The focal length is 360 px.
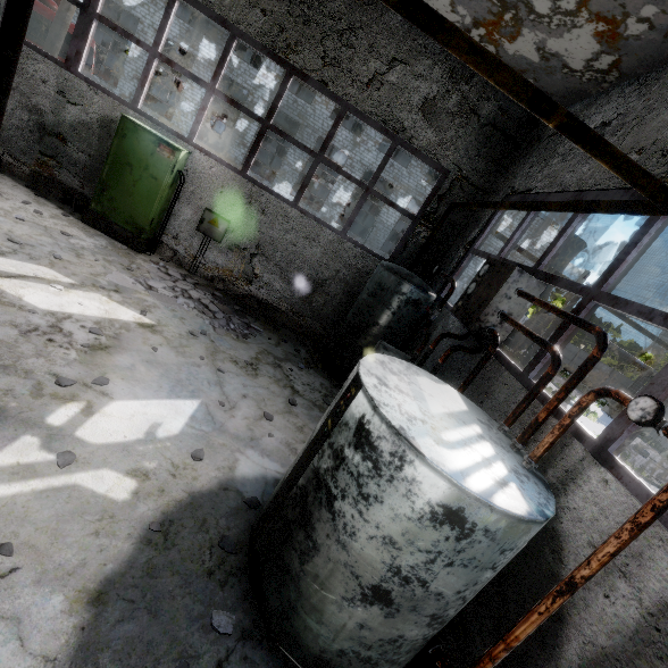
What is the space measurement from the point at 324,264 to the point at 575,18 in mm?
5935

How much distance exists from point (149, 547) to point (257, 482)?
1403 mm

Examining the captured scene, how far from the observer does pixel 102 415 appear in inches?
161

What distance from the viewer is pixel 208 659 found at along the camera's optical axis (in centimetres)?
277

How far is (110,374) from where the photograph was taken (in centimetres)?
468

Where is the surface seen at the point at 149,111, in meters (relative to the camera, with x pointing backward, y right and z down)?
(-28.47, -14.50, -17.52)

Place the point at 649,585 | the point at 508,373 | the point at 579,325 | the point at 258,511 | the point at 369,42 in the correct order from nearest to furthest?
the point at 649,585
the point at 579,325
the point at 258,511
the point at 508,373
the point at 369,42

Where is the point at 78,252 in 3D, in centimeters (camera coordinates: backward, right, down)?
(-688, -478, -153)

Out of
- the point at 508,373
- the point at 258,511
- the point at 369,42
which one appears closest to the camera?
the point at 258,511

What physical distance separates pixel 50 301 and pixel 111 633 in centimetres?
444

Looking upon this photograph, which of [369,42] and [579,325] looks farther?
[369,42]

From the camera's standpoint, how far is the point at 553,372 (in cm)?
353

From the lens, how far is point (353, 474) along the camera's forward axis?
2756 millimetres

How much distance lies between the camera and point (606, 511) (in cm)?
269

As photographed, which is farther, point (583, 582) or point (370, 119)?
point (370, 119)

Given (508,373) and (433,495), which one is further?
(508,373)

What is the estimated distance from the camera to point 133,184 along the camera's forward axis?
784 cm

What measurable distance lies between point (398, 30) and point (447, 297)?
560 centimetres

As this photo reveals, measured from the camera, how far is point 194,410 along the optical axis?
4.92m

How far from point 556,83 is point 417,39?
9.51ft

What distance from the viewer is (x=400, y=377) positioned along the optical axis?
140 inches

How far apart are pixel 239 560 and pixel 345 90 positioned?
8.42 m

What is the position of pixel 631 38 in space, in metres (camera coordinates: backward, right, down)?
(-4.53, 3.85, -3.83)
